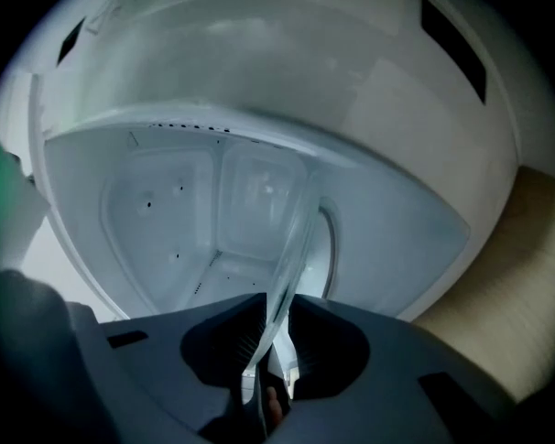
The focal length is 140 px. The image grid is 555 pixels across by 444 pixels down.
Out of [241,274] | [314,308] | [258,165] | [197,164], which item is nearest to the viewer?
[314,308]

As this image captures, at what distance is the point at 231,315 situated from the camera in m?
0.059

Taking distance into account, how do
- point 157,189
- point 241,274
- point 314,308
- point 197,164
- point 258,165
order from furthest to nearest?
point 241,274, point 258,165, point 197,164, point 157,189, point 314,308

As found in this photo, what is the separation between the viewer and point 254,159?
25.1cm

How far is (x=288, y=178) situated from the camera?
264mm

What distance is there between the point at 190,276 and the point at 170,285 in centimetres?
5.6

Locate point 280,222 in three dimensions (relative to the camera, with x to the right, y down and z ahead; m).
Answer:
(0.007, 0.002, 0.304)

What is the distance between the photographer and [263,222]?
0.308 m

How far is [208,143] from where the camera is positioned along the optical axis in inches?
7.79

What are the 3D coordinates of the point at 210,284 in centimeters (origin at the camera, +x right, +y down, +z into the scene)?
(-14.8, 13.6, 27.1)

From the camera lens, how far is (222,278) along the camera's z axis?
0.297 m

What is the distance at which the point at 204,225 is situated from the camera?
267mm

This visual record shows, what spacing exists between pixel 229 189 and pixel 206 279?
0.202m

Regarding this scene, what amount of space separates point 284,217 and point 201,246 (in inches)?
7.45

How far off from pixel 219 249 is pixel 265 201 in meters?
0.180

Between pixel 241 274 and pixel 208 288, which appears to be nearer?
pixel 208 288

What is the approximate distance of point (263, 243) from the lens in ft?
1.088

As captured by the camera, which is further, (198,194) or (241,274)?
(241,274)

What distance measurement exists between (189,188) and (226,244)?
0.182 m

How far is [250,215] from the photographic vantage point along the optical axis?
0.303 meters

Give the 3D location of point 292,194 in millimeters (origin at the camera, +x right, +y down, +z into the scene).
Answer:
(30, -56, 278)

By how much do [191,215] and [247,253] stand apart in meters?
0.174

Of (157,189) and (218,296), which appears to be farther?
(218,296)
